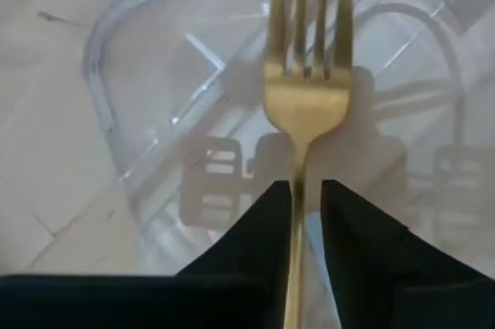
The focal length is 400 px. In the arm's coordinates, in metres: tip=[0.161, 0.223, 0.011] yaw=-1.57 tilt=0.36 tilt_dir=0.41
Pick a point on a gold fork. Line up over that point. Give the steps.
Gold fork: at (307, 104)
Where the gripper would land: (307, 184)
Offset right in the picture ≈ 0.001 m
Offset up in the picture ≈ 0.026 m
Picture right, in the arm's axes = (cos(yaw), sin(yaw)) = (cos(-1.57), sin(-1.57)) = (0.001, -1.000)
Picture up, in the arm's axes = (-sin(yaw), cos(yaw)) = (1.000, 0.001)
Move = offset right * picture right + offset up * picture up = 0.001 * (0.001, -1.000) + 0.026 * (1.000, 0.001) = (0.026, -0.001) m
Target = tip + move = (0.161, 0.223) + (0.026, -0.001) = (0.187, 0.222) m
Length of the move = sqrt(0.026^2 + (-0.001)^2) = 0.026 m
Lined up already (within 0.02 m)? 0.026 >= 0.02, so no
